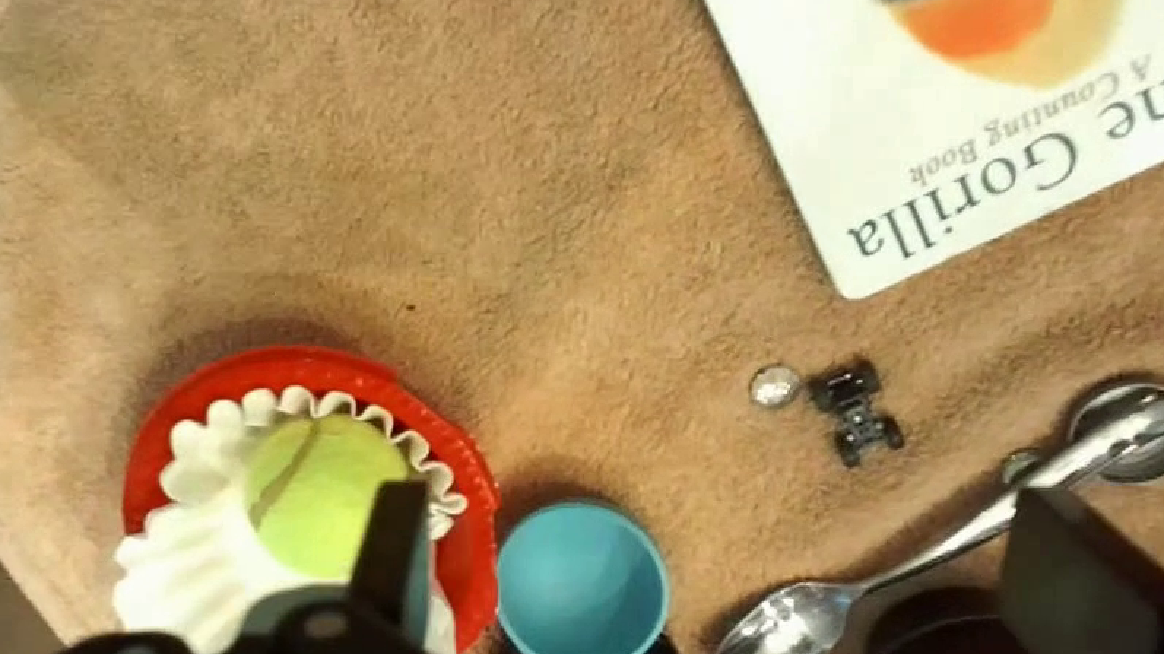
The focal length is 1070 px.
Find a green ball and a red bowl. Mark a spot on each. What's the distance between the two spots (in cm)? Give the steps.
Green ball: at (323, 460), depth ≈ 38.3 cm
Red bowl: at (285, 365), depth ≈ 37.7 cm
Difference in the image plane ≈ 3.6 cm
Depth difference = 38.3 − 37.7 = 0.6 cm
Total distance = √(difference in the image plane² + depth difference²) = √(3.6² + 0.6²) = 3.6 cm
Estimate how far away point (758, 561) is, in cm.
43.8
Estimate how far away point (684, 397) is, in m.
0.415
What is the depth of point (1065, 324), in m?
0.396
